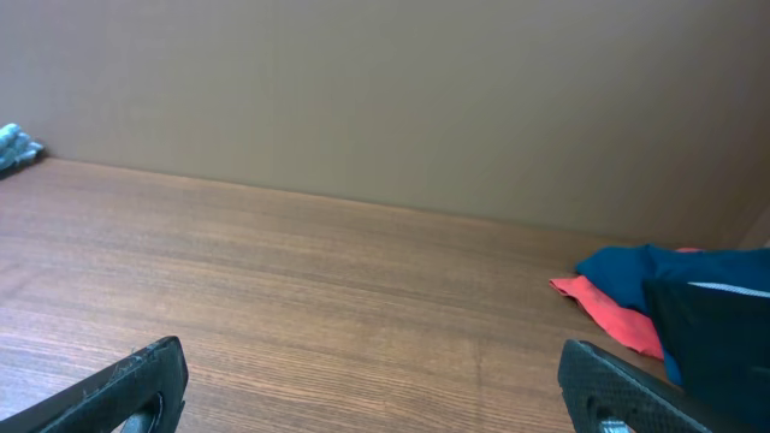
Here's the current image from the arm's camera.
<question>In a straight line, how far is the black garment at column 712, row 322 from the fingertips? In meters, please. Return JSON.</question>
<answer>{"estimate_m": 0.402}</answer>
